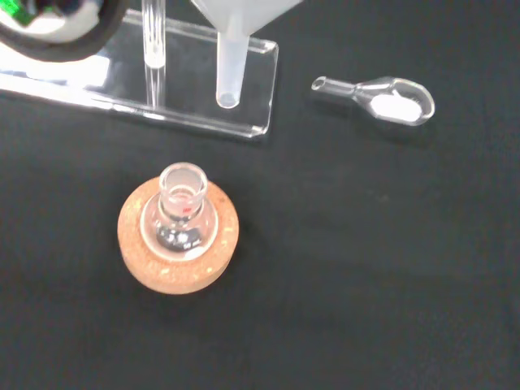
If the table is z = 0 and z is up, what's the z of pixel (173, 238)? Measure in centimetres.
4.2
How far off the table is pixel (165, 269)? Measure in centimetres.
2.9
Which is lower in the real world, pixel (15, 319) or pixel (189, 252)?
pixel (15, 319)
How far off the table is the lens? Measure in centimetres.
33.6
